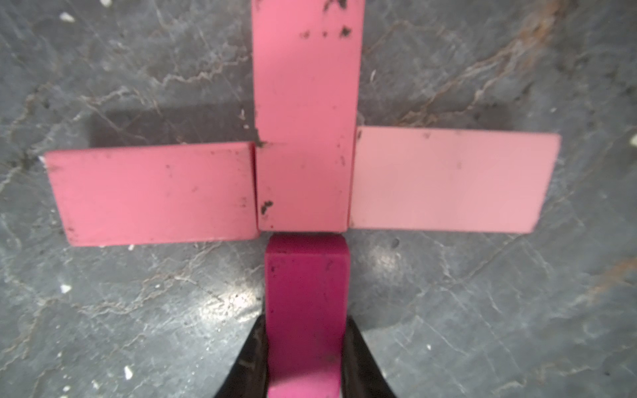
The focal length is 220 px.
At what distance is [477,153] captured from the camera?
0.07 meters

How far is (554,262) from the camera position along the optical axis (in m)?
0.09

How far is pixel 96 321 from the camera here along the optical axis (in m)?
0.10

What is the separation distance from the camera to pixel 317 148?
2.52 inches

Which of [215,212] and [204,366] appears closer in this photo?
[215,212]

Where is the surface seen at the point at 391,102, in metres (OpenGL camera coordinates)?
(0.029, 0.031, -0.075)

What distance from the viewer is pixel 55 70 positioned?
72 millimetres

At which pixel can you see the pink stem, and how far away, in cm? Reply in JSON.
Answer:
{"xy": [305, 103], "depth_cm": 6.1}

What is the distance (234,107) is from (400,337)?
11.1cm

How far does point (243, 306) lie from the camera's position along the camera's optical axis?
0.09 meters

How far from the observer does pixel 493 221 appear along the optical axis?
0.07 metres

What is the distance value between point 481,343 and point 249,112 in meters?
0.13

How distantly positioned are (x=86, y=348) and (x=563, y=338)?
0.701 ft

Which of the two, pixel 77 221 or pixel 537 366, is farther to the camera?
pixel 537 366

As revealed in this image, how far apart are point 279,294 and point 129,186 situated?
5.6 cm

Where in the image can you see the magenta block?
[305, 276]

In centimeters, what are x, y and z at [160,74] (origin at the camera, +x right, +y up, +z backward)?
(-4.7, 3.8, -7.2)

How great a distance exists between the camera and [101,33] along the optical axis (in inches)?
2.73

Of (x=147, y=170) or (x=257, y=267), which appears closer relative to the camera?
(x=147, y=170)
